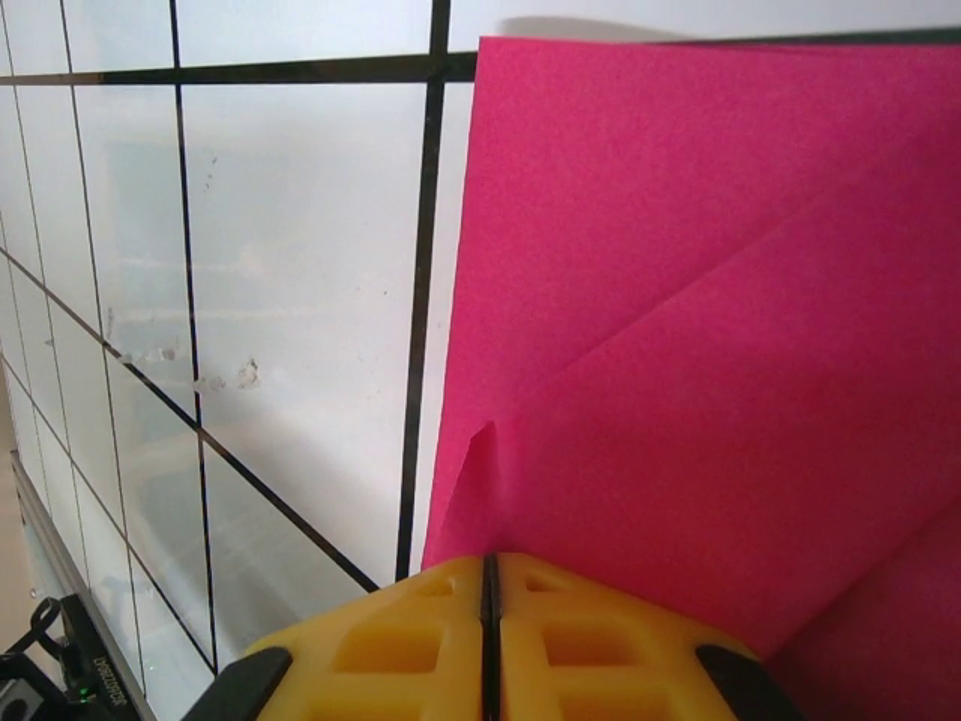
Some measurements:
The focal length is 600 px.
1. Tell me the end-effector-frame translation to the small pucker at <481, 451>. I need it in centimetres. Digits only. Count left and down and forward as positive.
[0.2, -2.0, 0.8]
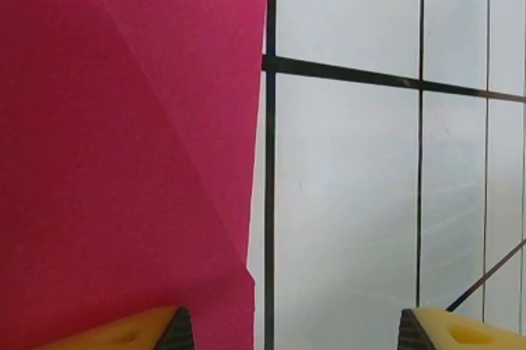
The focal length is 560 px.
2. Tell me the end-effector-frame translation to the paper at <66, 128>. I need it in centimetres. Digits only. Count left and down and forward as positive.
[3.4, -3.6, 0.4]
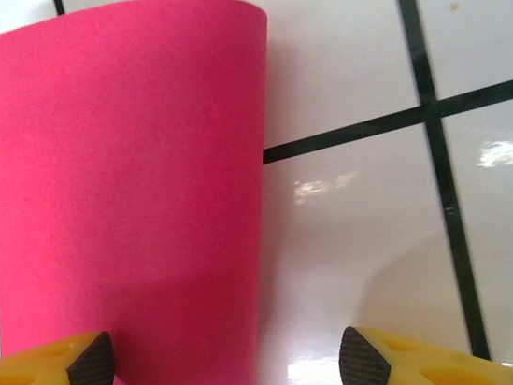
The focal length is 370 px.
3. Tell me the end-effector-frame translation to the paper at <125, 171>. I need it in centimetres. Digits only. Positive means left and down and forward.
[2.4, -4.2, 1.5]
